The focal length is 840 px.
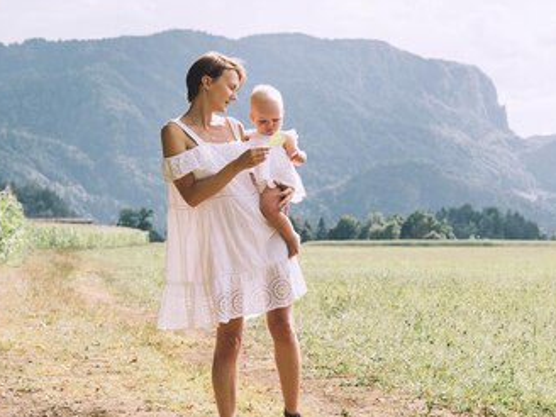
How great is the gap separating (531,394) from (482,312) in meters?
6.93

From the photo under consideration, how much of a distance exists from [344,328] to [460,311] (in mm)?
3042

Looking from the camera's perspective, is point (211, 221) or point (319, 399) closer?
point (211, 221)

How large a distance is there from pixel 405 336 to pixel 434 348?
3.77ft

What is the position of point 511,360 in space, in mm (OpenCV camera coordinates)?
(3061, 1992, 10825)

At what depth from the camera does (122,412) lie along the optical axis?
8.29 metres

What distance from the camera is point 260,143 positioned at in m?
5.88

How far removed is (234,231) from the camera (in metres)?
6.17

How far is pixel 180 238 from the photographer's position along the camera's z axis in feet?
20.5

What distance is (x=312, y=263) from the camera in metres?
41.8

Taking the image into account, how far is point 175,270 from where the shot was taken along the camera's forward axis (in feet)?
20.5

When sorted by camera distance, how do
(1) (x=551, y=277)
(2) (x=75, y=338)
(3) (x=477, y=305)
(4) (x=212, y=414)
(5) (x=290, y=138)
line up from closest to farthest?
(5) (x=290, y=138) → (4) (x=212, y=414) → (2) (x=75, y=338) → (3) (x=477, y=305) → (1) (x=551, y=277)

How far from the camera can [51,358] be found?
11.6m

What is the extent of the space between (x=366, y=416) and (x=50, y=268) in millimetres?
25740

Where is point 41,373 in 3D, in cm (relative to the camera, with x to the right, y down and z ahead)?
(-291, 204, 1048)

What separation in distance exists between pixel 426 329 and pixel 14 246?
29951 mm

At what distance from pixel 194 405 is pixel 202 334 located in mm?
5742

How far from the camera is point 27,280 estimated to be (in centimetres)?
2491

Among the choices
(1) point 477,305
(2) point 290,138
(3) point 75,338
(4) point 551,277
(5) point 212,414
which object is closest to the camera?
(2) point 290,138

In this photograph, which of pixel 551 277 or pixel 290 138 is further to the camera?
pixel 551 277

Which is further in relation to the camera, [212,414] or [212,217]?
[212,414]

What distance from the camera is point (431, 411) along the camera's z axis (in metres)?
8.53

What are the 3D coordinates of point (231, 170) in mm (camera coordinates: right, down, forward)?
(-320, -263, 5826)
